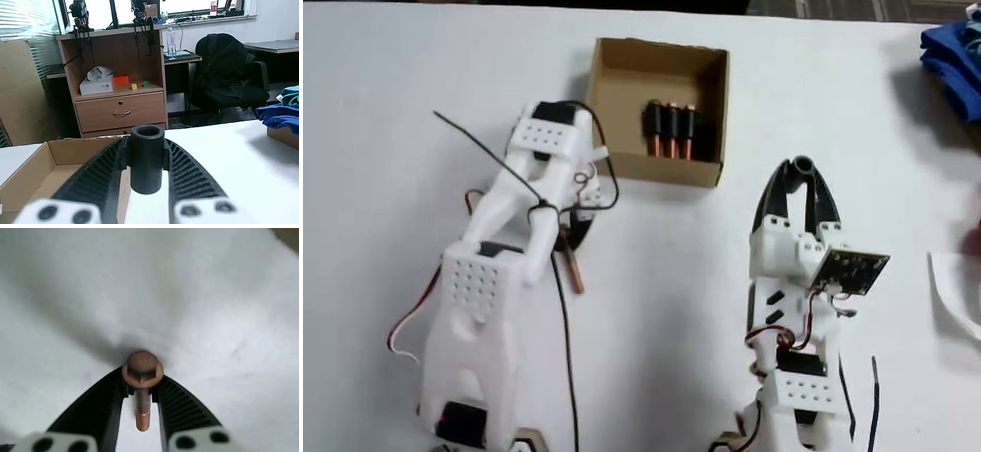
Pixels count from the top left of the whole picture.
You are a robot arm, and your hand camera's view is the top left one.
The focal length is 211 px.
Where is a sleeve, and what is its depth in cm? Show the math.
Pixel: (146, 157)
Endpoints: (147, 125), (147, 194)
Size in pixels = 194 - 125 = 69 px
Physical size ≈ 4.2 cm
Distance from the camera = focal length × physical size / size in pixels = 211 × 4.2 / 69 = 12.8 cm
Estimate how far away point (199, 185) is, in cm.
9.0
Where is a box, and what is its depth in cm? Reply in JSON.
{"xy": [41, 170], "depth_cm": 32.4}
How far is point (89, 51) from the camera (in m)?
1.103
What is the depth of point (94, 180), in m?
0.094
